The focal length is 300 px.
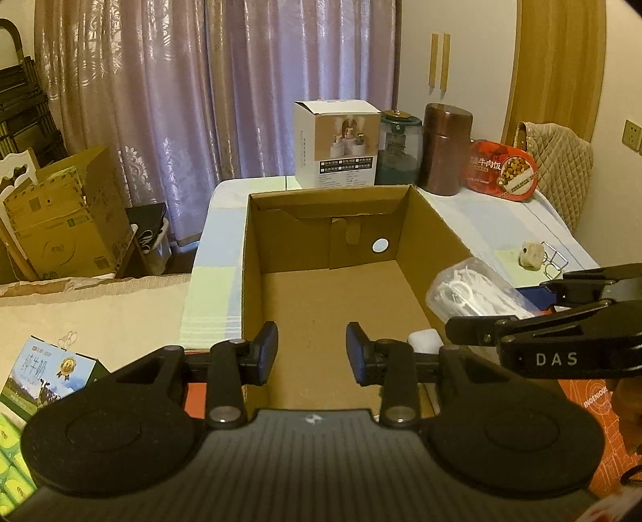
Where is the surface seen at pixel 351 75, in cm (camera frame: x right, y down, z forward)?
(17.7, -83.8, 121.8)

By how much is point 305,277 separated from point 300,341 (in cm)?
10.8

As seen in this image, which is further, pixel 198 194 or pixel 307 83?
pixel 198 194

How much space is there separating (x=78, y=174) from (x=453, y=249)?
3.145ft

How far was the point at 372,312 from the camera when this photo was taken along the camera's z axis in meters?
0.371

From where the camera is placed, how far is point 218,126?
1.261 m

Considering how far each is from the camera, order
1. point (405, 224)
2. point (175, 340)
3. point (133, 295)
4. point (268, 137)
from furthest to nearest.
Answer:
point (268, 137)
point (133, 295)
point (175, 340)
point (405, 224)

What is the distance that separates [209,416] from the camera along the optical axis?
0.194 ft

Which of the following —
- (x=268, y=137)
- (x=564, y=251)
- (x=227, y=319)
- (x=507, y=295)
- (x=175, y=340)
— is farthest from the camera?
(x=268, y=137)

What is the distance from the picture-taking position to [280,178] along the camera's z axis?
2.189 ft

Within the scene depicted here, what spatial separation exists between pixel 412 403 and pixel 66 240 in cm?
110.0

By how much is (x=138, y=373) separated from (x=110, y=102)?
5.254 ft

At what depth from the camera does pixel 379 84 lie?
1.288 meters

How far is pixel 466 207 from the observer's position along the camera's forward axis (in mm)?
581

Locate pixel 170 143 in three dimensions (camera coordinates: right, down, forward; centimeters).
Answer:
(-72.5, -56.3, 131.6)

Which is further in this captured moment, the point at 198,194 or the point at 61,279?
the point at 198,194

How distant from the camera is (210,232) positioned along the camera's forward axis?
506 millimetres

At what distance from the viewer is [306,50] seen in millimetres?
1125

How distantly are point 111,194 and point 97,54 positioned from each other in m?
0.816

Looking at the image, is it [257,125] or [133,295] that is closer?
[133,295]

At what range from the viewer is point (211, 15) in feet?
3.023

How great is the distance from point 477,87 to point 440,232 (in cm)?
73.8

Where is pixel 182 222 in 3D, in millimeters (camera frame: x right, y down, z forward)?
(-749, -183, 1593)
